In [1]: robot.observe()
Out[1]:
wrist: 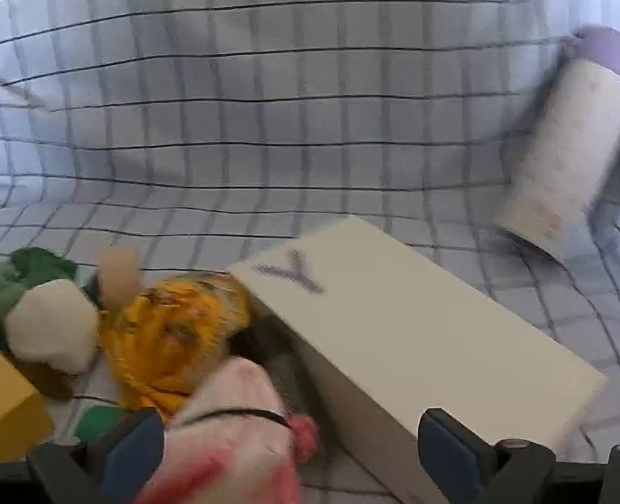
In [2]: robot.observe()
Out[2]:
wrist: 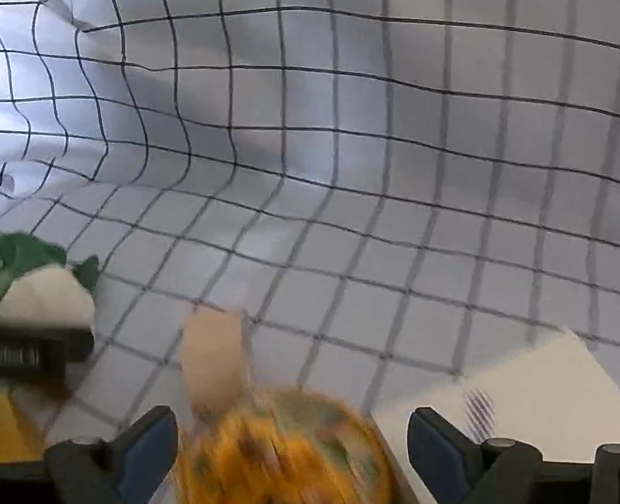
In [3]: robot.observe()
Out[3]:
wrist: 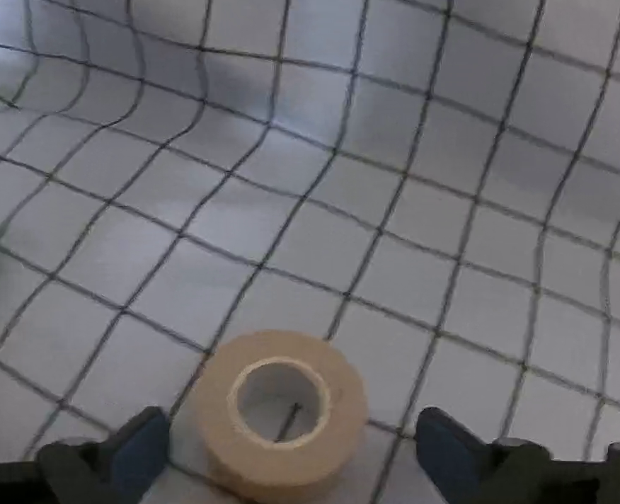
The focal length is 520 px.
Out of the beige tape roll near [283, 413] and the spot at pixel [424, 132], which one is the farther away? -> the spot at pixel [424, 132]
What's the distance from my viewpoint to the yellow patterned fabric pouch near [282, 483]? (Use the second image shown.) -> 6.1 inches
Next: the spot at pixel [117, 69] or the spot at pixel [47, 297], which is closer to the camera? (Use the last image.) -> the spot at pixel [47, 297]
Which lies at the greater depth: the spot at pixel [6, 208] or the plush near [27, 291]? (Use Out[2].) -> the spot at pixel [6, 208]
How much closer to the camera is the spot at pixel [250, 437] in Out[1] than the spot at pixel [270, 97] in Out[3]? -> 1.5 inches
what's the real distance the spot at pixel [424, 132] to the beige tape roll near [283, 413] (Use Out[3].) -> 4.8 inches
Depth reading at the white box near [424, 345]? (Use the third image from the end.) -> 9.0 inches
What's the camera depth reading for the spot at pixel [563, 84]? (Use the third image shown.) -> 6.5 inches
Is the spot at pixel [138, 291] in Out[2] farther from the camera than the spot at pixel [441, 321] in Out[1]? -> yes
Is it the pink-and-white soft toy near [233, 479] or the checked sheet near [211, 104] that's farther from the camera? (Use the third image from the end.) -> the checked sheet
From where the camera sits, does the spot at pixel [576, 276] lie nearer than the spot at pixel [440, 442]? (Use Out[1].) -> no
